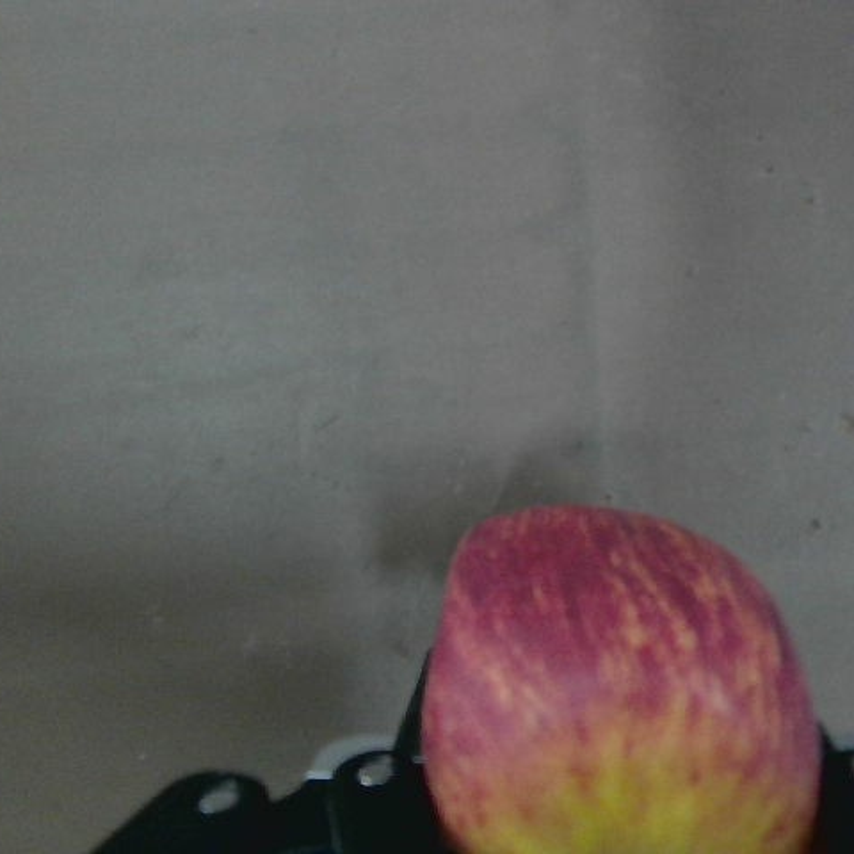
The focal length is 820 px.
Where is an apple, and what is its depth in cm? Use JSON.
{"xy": [618, 701], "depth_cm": 10.1}
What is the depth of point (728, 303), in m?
0.14
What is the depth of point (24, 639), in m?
0.14
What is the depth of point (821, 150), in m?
0.14
